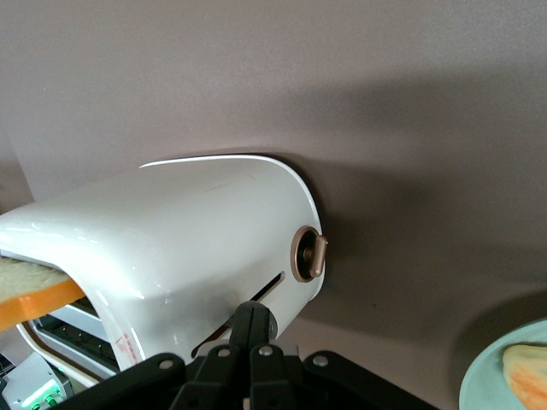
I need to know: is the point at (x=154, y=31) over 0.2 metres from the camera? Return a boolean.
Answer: true
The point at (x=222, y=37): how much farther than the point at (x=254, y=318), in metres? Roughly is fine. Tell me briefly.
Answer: Roughly 0.12 metres.
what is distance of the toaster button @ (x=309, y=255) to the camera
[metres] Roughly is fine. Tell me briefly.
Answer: Maybe 0.23 metres.
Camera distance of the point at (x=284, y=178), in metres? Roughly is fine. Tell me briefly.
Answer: Close to 0.24 metres.
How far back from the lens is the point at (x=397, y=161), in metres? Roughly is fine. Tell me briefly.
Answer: 0.22 metres, roughly.
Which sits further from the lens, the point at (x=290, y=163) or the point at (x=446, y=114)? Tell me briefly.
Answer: Farther: the point at (x=290, y=163)
